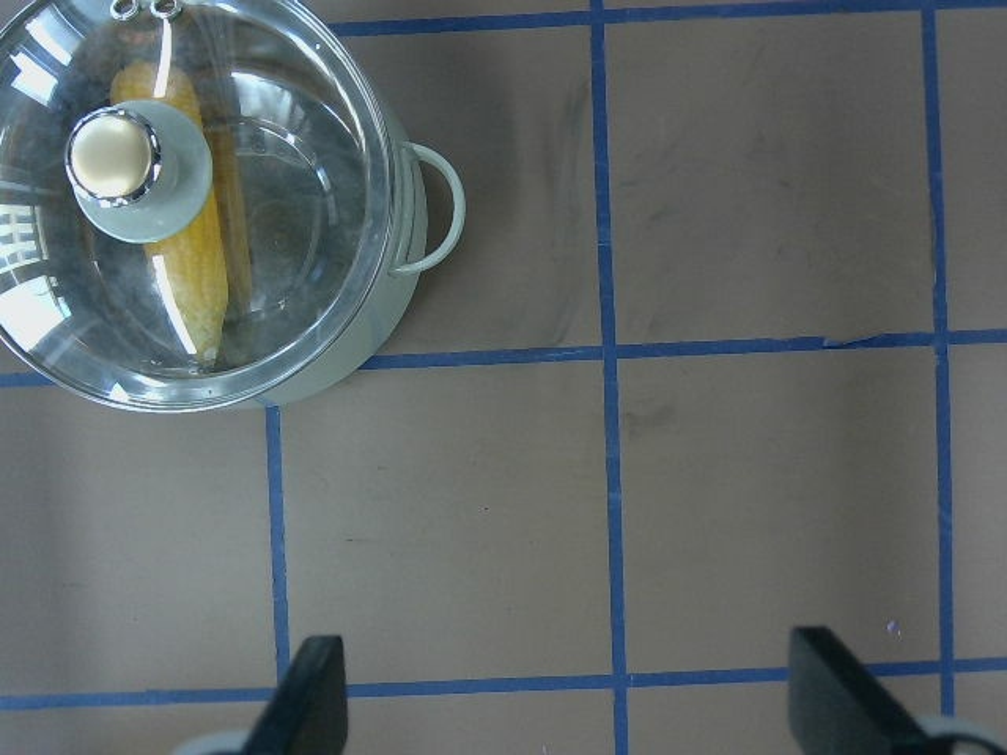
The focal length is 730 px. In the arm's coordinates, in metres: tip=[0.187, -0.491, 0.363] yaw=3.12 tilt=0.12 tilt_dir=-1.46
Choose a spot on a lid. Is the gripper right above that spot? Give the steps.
Lid: at (197, 158)
Where the gripper would land: (534, 471)
Gap right in the picture ≈ -0.163 m
Gap up in the picture ≈ 0.174 m
Picture right, in the arm's axes = (cos(yaw), sin(yaw)) = (cos(3.12), sin(3.12)) = (-1.000, 0.022)
Picture up, in the arm's axes = (-sin(yaw), cos(yaw)) = (-0.022, -1.000)
Move = gap right * picture right + gap up * picture up = -0.163 * (-1.000, 0.022) + 0.174 * (-0.022, -1.000) = (0.159, -0.178) m
Goal = tip + move = (0.187, -0.491) + (0.159, -0.178) = (0.346, -0.669) m
Length of the move = sqrt(0.159^2 + (-0.178)^2) = 0.239 m
Lined up (within 0.02 m)? 0.239 >= 0.02, so no
